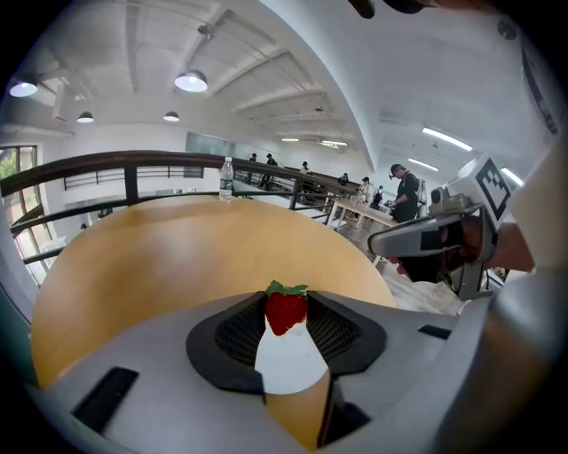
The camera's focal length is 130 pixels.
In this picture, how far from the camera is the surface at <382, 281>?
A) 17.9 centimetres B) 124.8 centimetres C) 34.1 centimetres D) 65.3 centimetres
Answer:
C
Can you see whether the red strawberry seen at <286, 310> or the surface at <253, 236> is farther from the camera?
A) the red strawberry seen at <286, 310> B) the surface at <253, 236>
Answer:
B
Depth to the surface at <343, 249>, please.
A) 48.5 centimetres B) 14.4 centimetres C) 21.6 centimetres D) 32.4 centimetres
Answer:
A
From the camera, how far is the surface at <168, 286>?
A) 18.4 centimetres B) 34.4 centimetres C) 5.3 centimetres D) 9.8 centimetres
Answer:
A
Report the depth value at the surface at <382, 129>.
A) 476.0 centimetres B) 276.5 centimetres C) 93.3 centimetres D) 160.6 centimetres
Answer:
B
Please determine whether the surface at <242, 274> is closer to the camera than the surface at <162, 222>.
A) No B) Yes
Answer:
B
